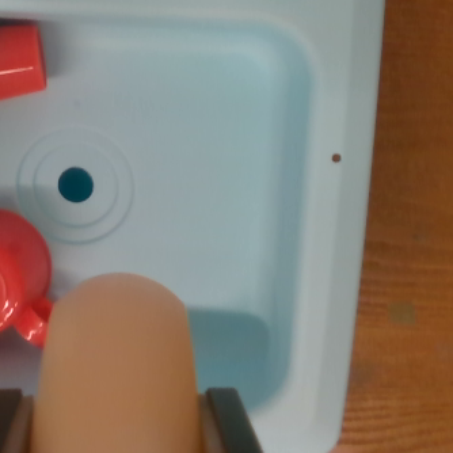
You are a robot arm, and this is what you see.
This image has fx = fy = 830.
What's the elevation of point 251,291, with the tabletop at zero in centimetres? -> 4.0
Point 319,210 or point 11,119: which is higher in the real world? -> point 319,210
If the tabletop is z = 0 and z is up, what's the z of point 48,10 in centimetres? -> 9.3
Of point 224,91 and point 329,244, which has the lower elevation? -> point 224,91
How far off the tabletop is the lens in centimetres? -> 43.3
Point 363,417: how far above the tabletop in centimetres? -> 0.0
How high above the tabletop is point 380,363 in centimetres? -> 0.0
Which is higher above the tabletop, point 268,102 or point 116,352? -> point 116,352
